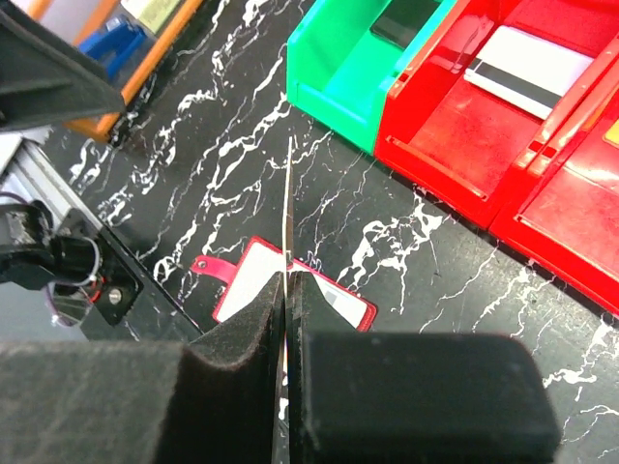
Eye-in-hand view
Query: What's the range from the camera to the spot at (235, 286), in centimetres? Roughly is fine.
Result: 41 centimetres
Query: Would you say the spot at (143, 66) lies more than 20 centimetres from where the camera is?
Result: yes
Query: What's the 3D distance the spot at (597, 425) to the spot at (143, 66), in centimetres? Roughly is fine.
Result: 63 centimetres
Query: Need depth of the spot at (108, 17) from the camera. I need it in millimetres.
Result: 552 millimetres
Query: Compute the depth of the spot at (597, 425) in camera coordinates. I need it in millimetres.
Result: 274 millimetres
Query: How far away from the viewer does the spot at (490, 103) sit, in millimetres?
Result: 344 millimetres
